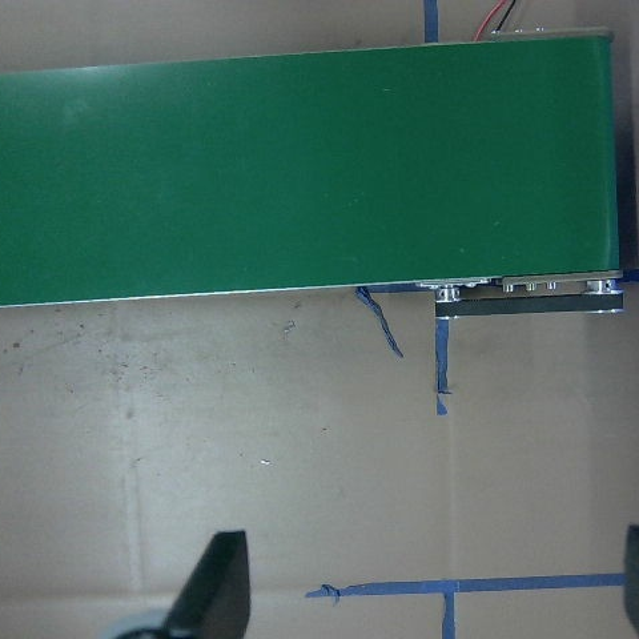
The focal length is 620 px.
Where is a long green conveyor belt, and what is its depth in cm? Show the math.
Position in the image: (439, 160)
Edges: (277, 56), (290, 288)
Size in the image = √((290 - 277)² + (288 - 56)²) = 232 px
Actual size ≈ 14.8 cm
Distance from the camera = focal length × actual size / size in the image = 620 × 14.8 / 232 = 39.6 cm
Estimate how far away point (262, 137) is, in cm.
39.9
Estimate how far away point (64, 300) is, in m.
0.402
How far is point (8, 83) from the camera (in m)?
0.397
